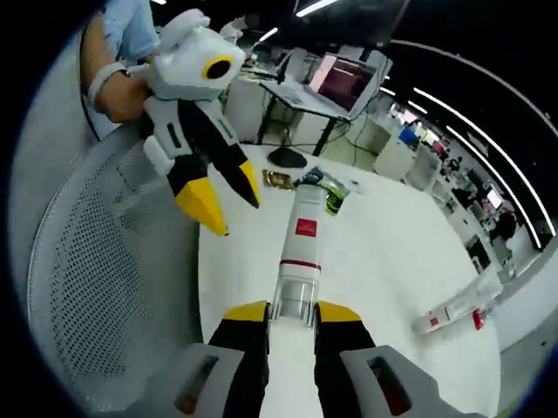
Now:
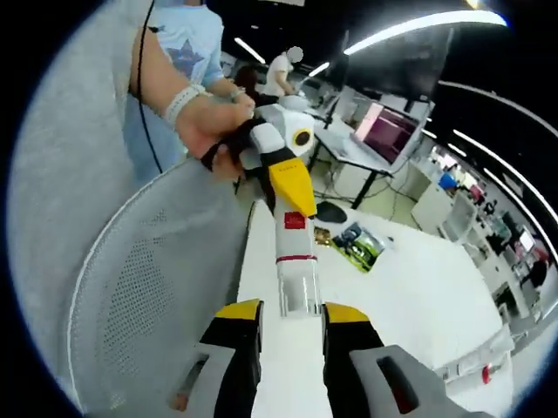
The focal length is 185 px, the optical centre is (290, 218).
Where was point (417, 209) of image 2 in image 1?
[378, 162]
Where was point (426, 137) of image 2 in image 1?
[384, 94]
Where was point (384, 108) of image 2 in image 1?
[337, 59]
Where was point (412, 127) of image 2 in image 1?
[369, 75]
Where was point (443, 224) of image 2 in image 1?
[406, 175]
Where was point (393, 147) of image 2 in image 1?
[350, 95]
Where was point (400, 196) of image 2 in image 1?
[360, 150]
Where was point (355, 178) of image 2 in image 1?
[312, 131]
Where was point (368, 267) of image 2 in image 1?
[335, 209]
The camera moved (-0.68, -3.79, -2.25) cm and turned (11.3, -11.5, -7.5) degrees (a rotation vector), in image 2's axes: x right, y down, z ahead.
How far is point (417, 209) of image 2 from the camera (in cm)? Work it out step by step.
Match in image 1: (378, 162)
Lens distortion: too large to triangulate
Depth by eye ≈ 243.0 cm
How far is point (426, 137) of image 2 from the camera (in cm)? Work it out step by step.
Match in image 1: (384, 94)
Lens distortion: too large to triangulate
Depth by eye ≈ 370.7 cm
